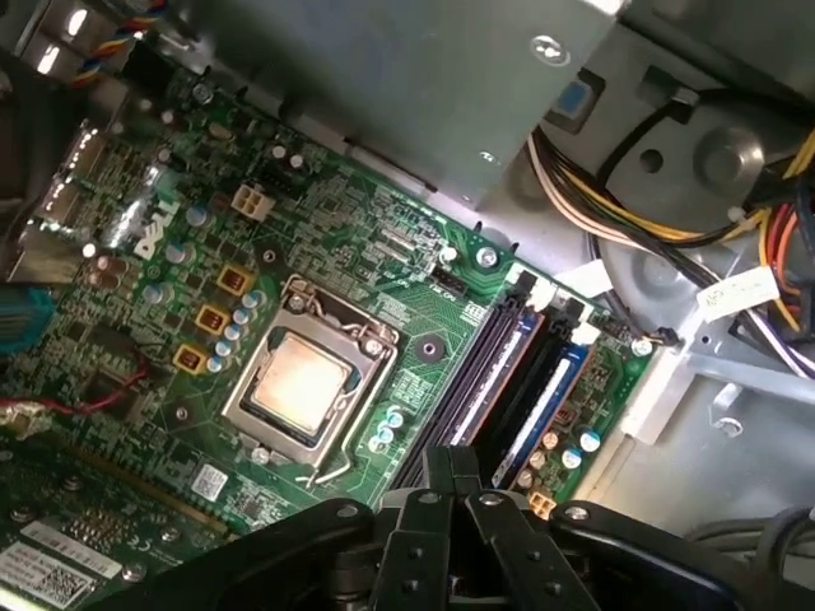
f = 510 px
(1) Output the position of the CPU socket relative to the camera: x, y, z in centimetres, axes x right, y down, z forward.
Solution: (-3.7, 2.5, 20.1)
